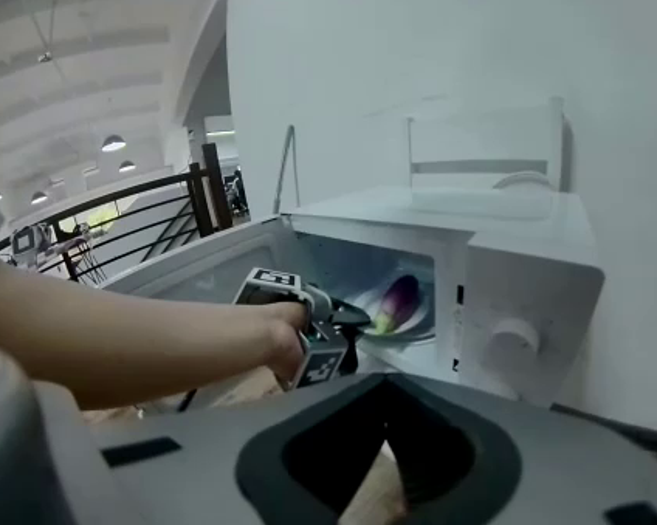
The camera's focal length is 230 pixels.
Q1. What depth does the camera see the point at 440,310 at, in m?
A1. Somewhere near 0.230 metres.

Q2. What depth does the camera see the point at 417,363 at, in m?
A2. Somewhere near 0.315 metres.

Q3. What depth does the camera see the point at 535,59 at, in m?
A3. Somewhere near 0.233 metres.

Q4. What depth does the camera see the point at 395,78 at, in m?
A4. Somewhere near 0.480 metres.

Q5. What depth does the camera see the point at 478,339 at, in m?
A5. Somewhere near 0.171 metres.

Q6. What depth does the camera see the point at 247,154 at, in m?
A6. Somewhere near 1.332 metres.

